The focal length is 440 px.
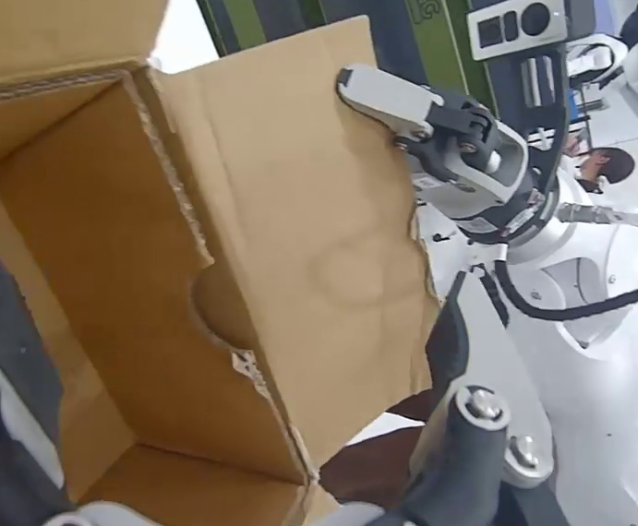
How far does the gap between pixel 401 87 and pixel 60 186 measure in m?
0.186

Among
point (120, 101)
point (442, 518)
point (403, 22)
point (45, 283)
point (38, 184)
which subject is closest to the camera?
point (442, 518)

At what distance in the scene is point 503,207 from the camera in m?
0.289

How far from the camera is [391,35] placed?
1.183m

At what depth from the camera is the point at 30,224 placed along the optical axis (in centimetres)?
23.2

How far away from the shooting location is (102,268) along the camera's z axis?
0.225 metres

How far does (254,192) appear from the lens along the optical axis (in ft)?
0.669

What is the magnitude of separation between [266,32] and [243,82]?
818mm

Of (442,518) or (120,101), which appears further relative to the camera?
(120,101)

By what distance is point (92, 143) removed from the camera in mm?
185

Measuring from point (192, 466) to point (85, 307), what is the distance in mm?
120

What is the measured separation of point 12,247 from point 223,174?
0.151 metres

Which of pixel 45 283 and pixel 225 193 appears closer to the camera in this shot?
pixel 225 193

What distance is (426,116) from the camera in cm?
24.3

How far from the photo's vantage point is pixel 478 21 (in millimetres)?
303

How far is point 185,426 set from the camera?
263mm

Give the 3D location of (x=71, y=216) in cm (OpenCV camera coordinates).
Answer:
(-13.0, -2.5, 21.5)

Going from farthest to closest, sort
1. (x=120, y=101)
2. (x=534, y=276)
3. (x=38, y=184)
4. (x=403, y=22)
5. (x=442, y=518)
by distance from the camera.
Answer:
(x=403, y=22)
(x=534, y=276)
(x=38, y=184)
(x=120, y=101)
(x=442, y=518)

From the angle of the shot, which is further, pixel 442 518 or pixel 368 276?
pixel 368 276

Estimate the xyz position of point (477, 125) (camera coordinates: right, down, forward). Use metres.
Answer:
(0.084, -0.073, 0.251)

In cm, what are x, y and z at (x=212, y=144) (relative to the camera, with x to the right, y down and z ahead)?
(-4.6, -5.2, 18.7)

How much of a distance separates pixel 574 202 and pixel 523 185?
0.153ft

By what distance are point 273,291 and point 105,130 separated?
0.351 feet
